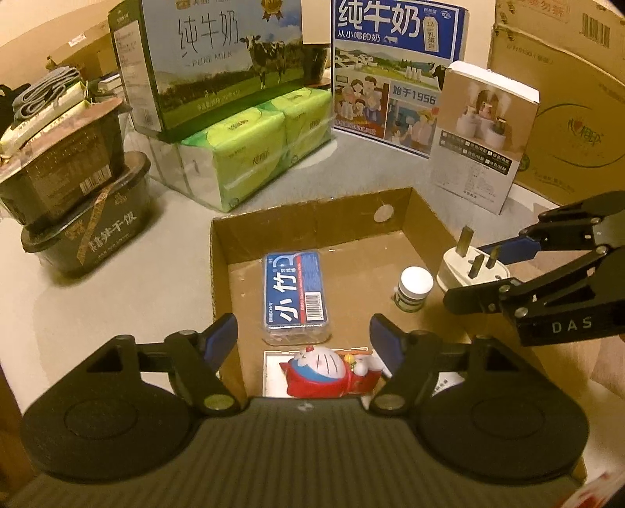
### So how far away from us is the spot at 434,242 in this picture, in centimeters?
27.5 cm

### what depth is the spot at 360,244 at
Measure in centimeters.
32.1 cm

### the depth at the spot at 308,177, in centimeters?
42.1 cm

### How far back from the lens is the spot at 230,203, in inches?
14.2 in

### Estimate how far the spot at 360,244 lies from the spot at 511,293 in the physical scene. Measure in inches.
8.1 in

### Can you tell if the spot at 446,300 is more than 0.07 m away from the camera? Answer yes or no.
Yes

